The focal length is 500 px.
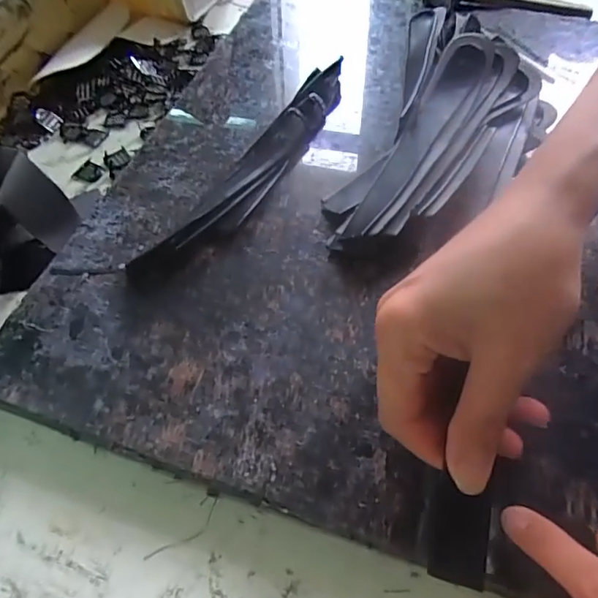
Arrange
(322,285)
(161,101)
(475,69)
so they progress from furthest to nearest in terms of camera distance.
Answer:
1. (161,101)
2. (475,69)
3. (322,285)

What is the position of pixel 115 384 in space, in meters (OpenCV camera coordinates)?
(-0.102, 0.048, 0.277)

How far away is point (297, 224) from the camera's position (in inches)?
13.47

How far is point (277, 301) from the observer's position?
0.306 meters

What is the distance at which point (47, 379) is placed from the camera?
11.01 inches

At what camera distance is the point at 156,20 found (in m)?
0.531

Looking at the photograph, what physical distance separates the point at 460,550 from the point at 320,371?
4.34 inches

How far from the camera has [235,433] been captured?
261 mm

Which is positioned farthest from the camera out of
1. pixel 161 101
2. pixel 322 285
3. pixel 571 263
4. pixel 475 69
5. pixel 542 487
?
pixel 161 101

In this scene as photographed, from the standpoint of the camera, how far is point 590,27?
452 millimetres

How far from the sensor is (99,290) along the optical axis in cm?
31.3

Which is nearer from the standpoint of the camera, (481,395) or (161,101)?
(481,395)

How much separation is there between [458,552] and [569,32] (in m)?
0.454

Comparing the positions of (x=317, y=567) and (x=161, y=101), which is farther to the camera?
(x=161, y=101)

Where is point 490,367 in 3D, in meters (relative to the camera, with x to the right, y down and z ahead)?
(0.079, 0.028, 0.205)

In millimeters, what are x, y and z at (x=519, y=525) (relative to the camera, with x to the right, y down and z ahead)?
(95, 98, 215)

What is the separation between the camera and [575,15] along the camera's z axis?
46.2 cm

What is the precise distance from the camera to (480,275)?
8.04 inches

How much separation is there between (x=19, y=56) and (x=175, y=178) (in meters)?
0.230

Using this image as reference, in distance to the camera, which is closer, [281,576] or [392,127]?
[281,576]

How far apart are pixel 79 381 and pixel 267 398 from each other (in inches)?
4.20

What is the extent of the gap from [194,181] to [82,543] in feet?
0.789

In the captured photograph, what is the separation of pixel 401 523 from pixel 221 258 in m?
0.188
